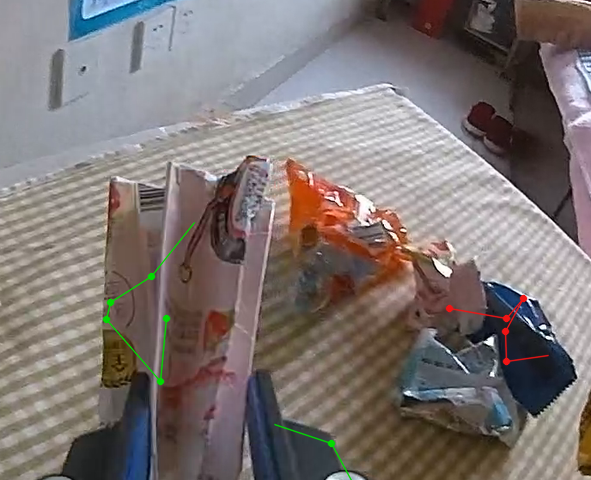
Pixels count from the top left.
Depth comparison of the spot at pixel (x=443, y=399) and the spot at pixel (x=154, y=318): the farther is the spot at pixel (x=443, y=399).
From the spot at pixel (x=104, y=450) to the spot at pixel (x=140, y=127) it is 88.6 centimetres.
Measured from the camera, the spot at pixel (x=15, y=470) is 20.2 centimetres away.
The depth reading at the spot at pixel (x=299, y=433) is 9.6 centimetres.
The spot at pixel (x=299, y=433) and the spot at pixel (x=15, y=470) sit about 18.0 centimetres from each other.
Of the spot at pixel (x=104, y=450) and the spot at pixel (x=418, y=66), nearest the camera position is the spot at pixel (x=104, y=450).
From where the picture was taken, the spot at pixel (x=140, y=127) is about 90.3 centimetres away.
